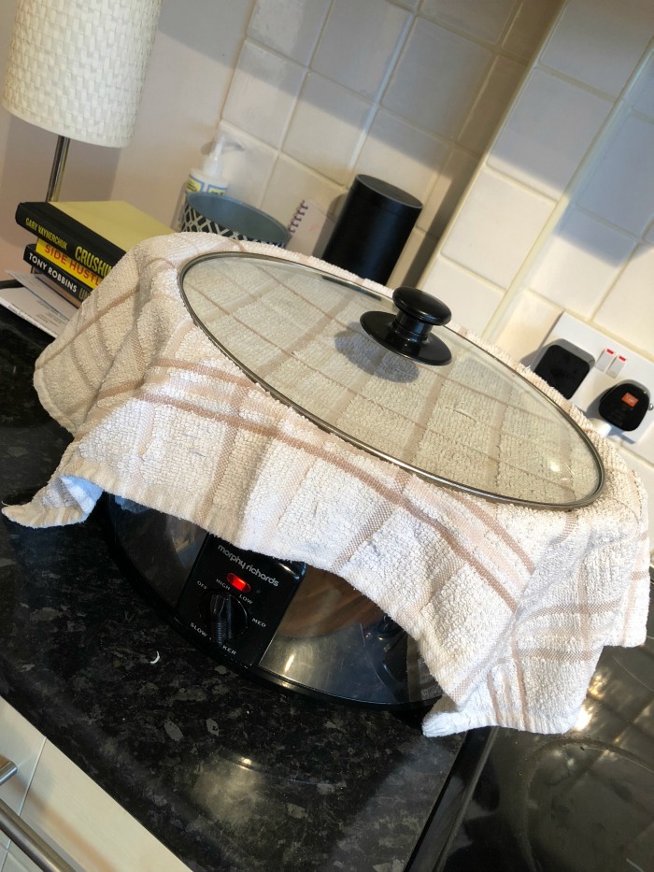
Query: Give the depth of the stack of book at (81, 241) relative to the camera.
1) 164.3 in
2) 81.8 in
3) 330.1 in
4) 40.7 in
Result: 4) 40.7 in
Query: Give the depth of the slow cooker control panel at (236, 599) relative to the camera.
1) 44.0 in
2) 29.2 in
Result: 2) 29.2 in
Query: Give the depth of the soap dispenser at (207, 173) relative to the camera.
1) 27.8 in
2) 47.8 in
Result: 2) 47.8 in
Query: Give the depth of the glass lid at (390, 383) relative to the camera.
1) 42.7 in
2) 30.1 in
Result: 2) 30.1 in
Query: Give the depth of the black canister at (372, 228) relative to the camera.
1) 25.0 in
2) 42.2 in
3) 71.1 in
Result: 2) 42.2 in
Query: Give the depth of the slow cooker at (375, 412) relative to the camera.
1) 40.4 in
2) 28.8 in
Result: 2) 28.8 in
